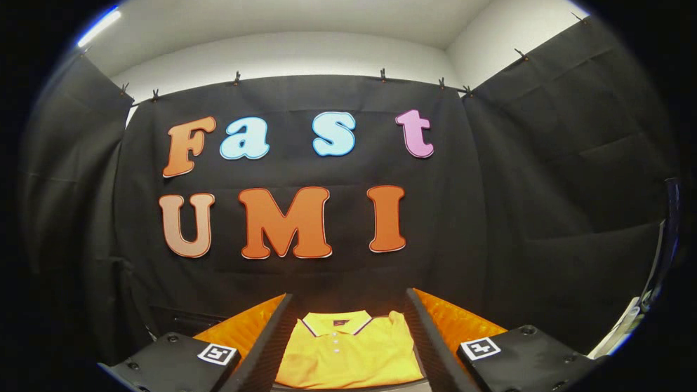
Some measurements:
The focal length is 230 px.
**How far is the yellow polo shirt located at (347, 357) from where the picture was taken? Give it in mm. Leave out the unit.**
353

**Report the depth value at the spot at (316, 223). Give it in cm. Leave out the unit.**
91.5

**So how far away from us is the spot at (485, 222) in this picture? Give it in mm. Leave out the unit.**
1055

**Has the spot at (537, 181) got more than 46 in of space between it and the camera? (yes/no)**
no

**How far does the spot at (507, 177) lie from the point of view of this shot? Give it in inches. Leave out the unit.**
37.2

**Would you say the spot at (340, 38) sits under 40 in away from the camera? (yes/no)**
no

